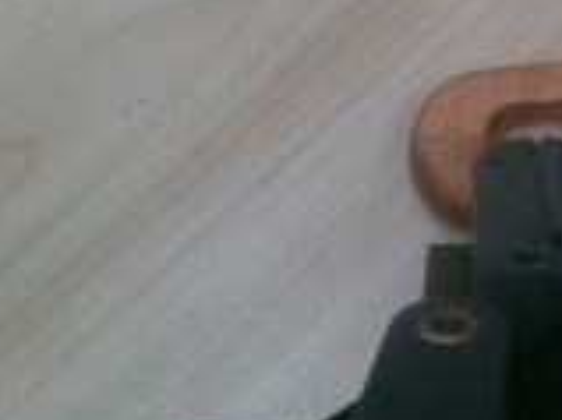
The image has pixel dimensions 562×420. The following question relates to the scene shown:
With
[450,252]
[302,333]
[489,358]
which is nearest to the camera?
[489,358]

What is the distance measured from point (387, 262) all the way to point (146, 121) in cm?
4.3

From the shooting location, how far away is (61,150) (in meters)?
0.12

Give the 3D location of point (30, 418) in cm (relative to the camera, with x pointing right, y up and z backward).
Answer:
(-3.1, -2.6, -10.9)

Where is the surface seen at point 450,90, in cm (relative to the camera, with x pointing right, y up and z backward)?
(2.6, 1.8, -11.3)

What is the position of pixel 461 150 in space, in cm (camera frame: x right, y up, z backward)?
(2.5, 0.8, -10.4)

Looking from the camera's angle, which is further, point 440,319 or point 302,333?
point 302,333

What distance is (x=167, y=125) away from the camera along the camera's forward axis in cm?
12.3

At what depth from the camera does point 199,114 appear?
0.12 m

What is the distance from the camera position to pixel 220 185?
119 mm

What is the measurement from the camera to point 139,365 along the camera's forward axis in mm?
110

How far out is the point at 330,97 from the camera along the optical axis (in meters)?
0.12

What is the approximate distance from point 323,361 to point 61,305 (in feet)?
0.12

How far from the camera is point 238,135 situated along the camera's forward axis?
12.2 centimetres

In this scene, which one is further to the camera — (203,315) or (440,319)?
(203,315)

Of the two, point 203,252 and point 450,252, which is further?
point 203,252

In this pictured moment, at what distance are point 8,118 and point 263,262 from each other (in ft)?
0.15

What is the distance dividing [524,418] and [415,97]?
0.202 ft

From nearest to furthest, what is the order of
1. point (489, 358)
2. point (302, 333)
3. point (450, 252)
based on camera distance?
point (489, 358)
point (450, 252)
point (302, 333)

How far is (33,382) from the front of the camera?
111 millimetres

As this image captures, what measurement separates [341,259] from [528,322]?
0.143 ft

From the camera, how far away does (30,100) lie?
12.7cm

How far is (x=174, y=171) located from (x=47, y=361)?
0.03m
